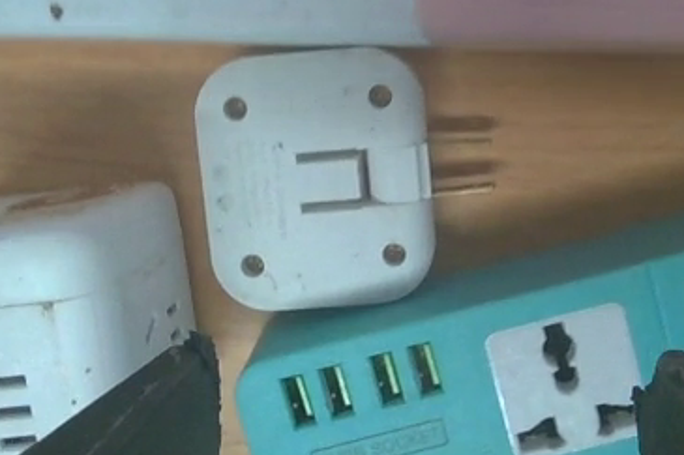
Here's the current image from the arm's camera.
Picture this frame reflected across its horizontal center line. On which side of the white charger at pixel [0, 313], left or right, does the plug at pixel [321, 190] land? right
To get the white charger sliding toward the plug, which side of it do I hit, left or right, camera view? left
